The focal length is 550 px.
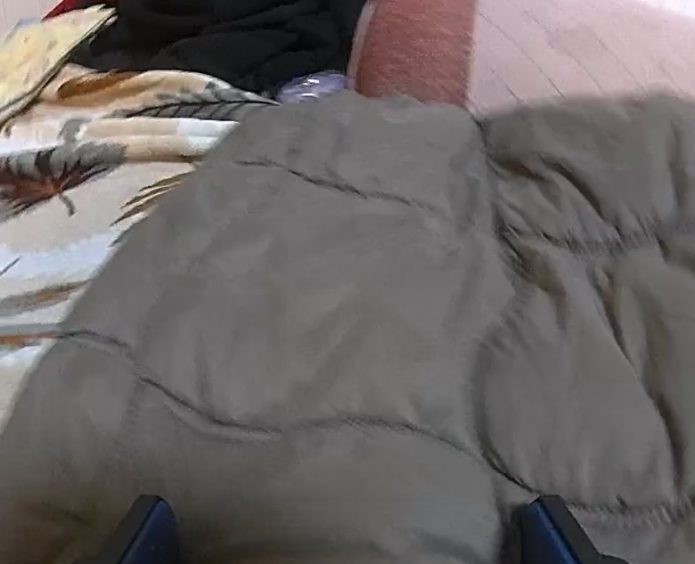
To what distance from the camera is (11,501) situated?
0.11m

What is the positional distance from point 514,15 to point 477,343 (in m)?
0.41

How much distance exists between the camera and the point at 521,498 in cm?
11.2

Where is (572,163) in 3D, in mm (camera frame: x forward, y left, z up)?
(191, -84, 46)

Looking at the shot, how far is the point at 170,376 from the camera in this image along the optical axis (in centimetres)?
13.8

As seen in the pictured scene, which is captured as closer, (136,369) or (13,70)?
(136,369)

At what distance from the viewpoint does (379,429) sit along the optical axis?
124mm

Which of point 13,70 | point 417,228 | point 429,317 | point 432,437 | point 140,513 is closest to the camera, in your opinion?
point 140,513

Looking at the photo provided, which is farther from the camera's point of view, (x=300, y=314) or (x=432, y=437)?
(x=300, y=314)

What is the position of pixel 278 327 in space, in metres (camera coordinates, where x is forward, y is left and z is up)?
(0.148, 0.019, -0.012)

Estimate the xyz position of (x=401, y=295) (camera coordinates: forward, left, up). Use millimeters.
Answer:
(156, -15, -4)

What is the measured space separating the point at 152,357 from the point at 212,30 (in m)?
0.50

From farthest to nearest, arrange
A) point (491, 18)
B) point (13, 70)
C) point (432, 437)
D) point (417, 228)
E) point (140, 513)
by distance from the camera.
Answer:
1. point (13, 70)
2. point (491, 18)
3. point (417, 228)
4. point (432, 437)
5. point (140, 513)

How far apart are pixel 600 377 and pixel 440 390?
0.140 ft

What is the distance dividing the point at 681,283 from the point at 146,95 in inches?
18.85

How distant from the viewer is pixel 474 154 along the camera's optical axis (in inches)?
8.42

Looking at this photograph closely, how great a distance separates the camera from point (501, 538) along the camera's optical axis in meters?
0.11

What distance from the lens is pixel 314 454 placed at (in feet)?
0.39

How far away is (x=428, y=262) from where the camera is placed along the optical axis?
16.7cm

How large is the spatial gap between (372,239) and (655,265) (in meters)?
0.09

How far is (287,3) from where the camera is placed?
0.55m

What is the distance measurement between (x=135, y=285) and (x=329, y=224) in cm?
6.5

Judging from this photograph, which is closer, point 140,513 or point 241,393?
point 140,513
